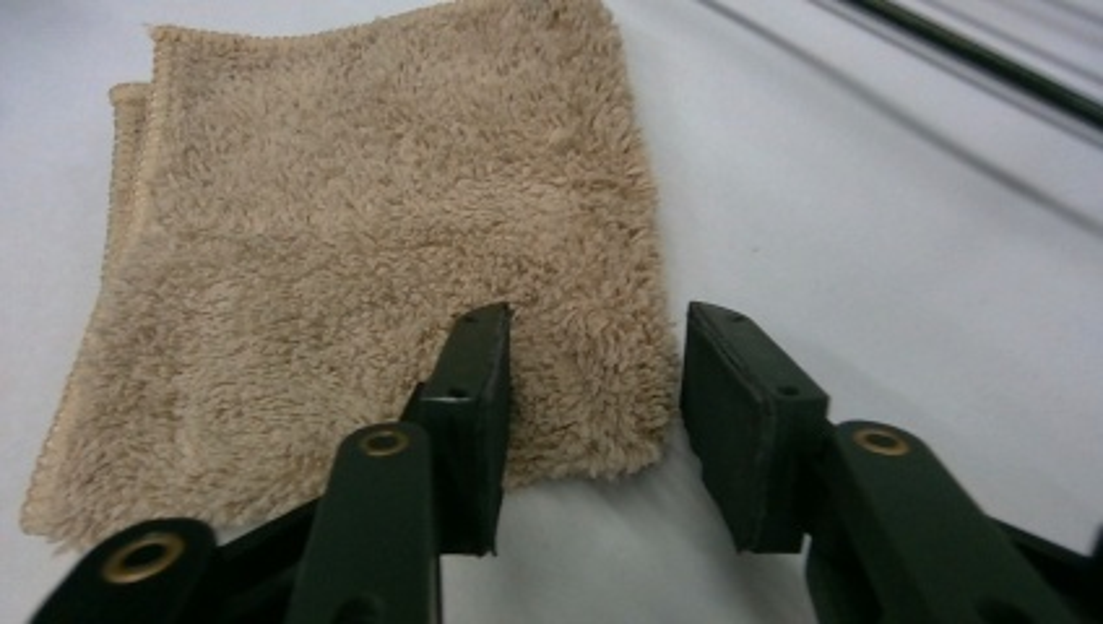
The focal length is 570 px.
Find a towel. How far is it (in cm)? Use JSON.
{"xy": [365, 248], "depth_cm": 12.4}
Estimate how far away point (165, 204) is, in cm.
13.9
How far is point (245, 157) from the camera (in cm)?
14.7
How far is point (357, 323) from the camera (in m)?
0.11
